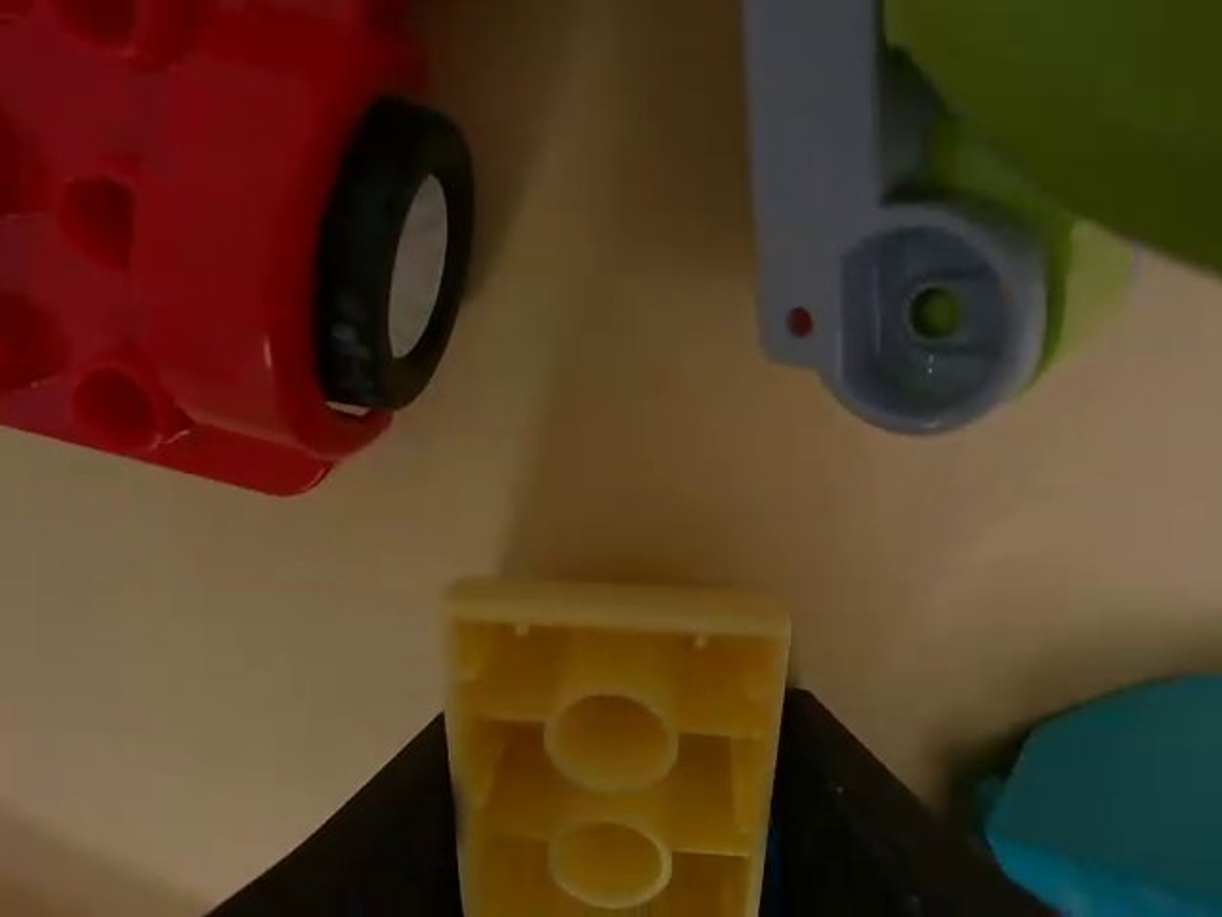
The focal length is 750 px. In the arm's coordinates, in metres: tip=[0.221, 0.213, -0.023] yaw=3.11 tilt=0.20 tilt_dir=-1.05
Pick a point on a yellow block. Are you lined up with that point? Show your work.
Yellow block: at (615, 755)
Spot straight below the gripper: (631, 736)
Gap right in the picture ~ 0.000 m
Gap up in the picture ~ 0.010 m (as if seen from straight overhead; perspective puts the point's pixel below the landing spot)
Picture right, in the arm's axes = (cos(yaw), sin(yaw)) = (cos(3.11), sin(3.11)) = (-1.000, 0.032)
Picture up, in the arm's axes = (-sin(yaw), cos(yaw)) = (-0.032, -1.000)
Move = gap right * picture right + gap up * picture up = 0.000 * (-1.000, 0.032) + 0.010 * (-0.032, -1.000) = (0.000, -0.010) m
Target = tip + move = (0.221, 0.213) + (0.000, -0.010) = (0.221, 0.203) m
Distance to move = sqrt(0.000**2 + (-0.010)**2) = 0.010 m
Lined up (within 0.02 m)? 0.010 < 0.02, so yes
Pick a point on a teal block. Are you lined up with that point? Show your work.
Teal block: at (1117, 793)
Spot straight below the gripper: (631, 736)
Gap right in the picture ~ 0.054 m
Gap up in the picture ~ 0.003 m
Picture right, in the arm's axes = (cos(yaw), sin(yaw)) = (cos(3.11), sin(3.11)) = (-1.000, 0.032)
Picture up, in the arm's axes = (-sin(yaw), cos(yaw)) = (-0.032, -1.000)
Move = gap right * picture right + gap up * picture up = 0.054 * (-1.000, 0.032) + 0.003 * (-0.032, -1.000) = (-0.054, -0.001) m
Target = tip + move = (0.221, 0.213) + (-0.054, -0.001) = (0.167, 0.212) m
Distance to move = sqrt((-0.054)**2 + (-0.001)**2) = 0.054 m
Lined up (within 0.02 m)? 0.054 >= 0.02, so no
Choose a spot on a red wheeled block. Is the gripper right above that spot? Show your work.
Red wheeled block: at (210, 249)
Spot straight below the gripper: (631, 736)
Gap right in the picture ~ -0.027 m
Gap up in the picture ~ 0.059 m
Picture right, in the arm's axes = (cos(yaw), sin(yaw)) = (cos(3.11), sin(3.11)) = (-1.000, 0.032)
Picture up, in the arm's axes = (-sin(yaw), cos(yaw)) = (-0.032, -1.000)
Move = gap right * picture right + gap up * picture up = -0.027 * (-1.000, 0.032) + 0.059 * (-0.032, -1.000) = (0.025, -0.060) m
Target = tip + move = (0.221, 0.213) + (0.025, -0.060) = (0.246, 0.153) m
Distance to move = sqrt(0.025**2 + (-0.060)**2) = 0.065 m
Lined up (within 0.02 m)? 0.065 >= 0.02, so no
